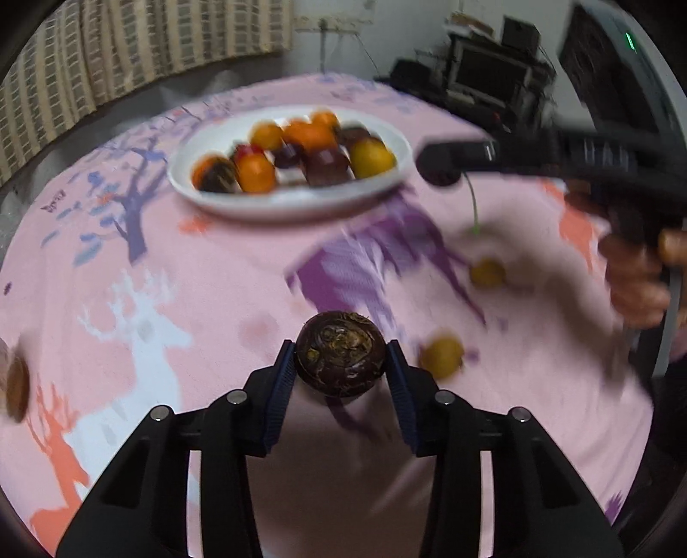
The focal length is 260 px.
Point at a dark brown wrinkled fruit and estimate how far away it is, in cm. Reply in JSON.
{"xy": [339, 347], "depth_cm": 10.6}
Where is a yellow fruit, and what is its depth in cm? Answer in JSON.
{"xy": [370, 157], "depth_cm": 20.2}
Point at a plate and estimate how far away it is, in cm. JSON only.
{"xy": [301, 202], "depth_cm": 16.9}
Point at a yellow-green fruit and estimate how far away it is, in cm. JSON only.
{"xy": [442, 357], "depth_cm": 12.4}
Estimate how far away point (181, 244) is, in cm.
18.5
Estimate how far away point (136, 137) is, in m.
0.358
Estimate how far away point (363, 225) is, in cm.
20.7
